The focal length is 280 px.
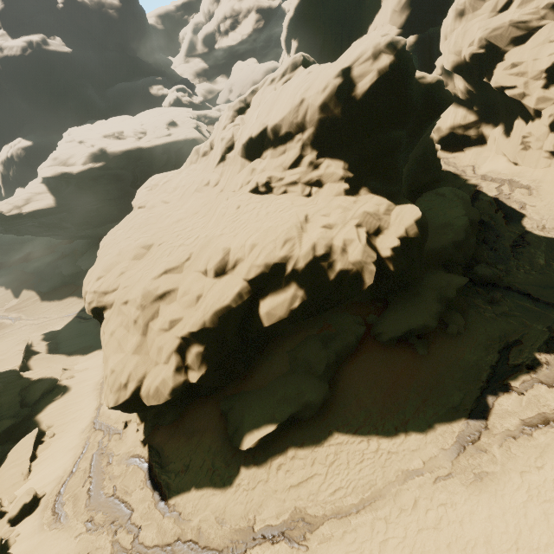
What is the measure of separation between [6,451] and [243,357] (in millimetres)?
20513

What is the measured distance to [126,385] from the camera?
1182 cm

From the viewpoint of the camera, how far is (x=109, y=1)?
6819 centimetres

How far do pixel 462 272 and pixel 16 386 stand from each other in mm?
36898

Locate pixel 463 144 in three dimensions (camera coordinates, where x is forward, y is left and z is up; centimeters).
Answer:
(2697, -1816, 1294)

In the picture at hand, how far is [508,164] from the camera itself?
2089cm

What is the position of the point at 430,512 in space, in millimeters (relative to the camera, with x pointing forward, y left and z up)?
(8359, -4637, -7119)

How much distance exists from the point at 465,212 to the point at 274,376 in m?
14.1

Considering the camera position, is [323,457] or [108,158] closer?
[323,457]

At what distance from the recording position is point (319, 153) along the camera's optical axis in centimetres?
1370

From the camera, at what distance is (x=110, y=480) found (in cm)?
1345

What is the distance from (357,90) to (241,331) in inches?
461

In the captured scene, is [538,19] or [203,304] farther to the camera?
[538,19]

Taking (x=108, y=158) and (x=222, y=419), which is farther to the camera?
(x=108, y=158)

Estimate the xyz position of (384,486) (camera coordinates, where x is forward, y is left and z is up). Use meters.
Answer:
(9.20, -3.58, -6.95)

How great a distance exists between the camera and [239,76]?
72625 millimetres

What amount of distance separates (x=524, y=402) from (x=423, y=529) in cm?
572

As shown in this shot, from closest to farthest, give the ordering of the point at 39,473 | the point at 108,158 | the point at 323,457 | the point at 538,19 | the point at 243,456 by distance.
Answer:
the point at 323,457 < the point at 243,456 < the point at 39,473 < the point at 538,19 < the point at 108,158

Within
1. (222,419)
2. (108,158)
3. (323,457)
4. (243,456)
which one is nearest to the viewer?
(323,457)

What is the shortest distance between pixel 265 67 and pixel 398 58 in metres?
74.3

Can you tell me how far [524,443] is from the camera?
359 inches

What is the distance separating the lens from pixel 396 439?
400 inches

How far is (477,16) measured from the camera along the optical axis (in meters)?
20.4
